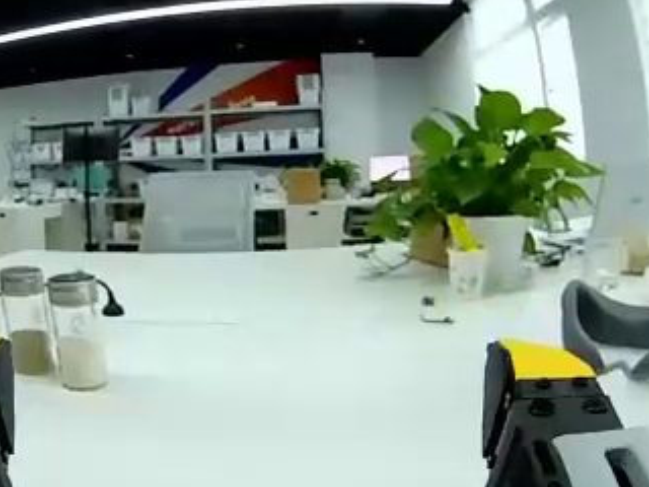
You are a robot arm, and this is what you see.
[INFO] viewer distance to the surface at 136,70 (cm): 500
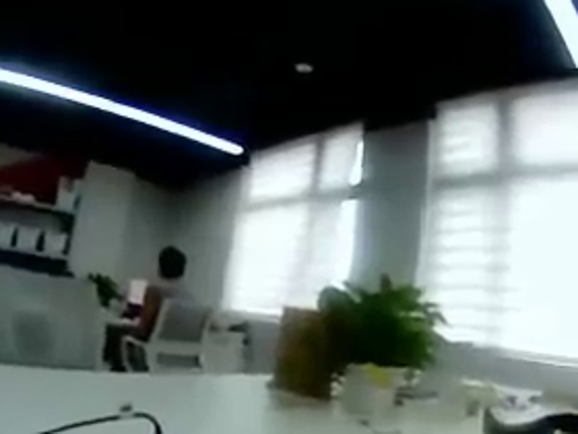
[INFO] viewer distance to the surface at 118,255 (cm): 506
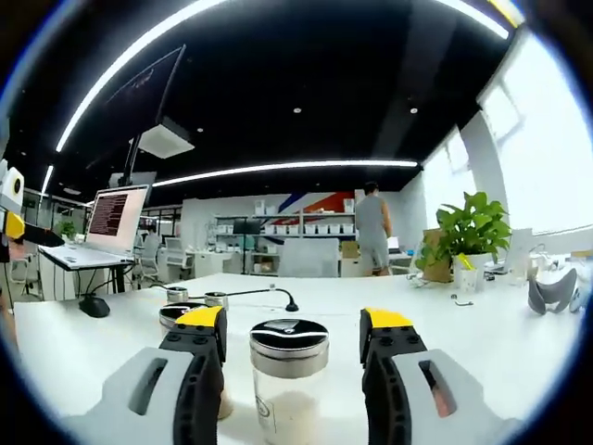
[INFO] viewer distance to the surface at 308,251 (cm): 156
